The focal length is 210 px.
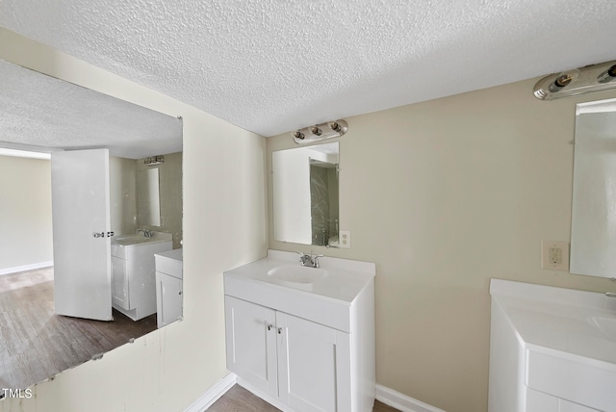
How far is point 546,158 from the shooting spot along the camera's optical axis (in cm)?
108

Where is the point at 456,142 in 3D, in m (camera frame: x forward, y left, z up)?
(1.27, -0.89, 0.38)

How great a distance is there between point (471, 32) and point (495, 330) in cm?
141

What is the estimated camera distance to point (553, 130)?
106 cm

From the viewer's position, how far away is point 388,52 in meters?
0.90

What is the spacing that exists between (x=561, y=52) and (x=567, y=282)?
1061 mm

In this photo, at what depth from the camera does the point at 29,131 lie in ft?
2.90

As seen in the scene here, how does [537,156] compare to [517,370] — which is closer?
[517,370]

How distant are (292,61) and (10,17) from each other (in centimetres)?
96

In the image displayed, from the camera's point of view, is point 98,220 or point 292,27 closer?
point 292,27

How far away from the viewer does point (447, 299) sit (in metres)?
1.31

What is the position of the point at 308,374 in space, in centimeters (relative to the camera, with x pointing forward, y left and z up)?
(124, 0, -99)

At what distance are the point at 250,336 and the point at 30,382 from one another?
0.96 metres

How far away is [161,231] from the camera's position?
4.24 ft

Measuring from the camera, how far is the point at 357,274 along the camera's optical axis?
60.0 inches

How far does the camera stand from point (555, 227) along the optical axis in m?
1.07

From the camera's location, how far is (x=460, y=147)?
126cm

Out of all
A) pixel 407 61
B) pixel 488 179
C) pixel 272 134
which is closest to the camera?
pixel 407 61

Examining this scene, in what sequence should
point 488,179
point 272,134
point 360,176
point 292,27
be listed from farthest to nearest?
point 272,134 → point 360,176 → point 488,179 → point 292,27

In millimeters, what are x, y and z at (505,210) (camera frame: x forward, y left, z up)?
(1158, -1077, -24)

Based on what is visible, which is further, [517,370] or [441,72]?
[441,72]

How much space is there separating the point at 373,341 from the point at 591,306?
43.5 inches

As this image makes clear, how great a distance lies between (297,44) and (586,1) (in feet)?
3.09
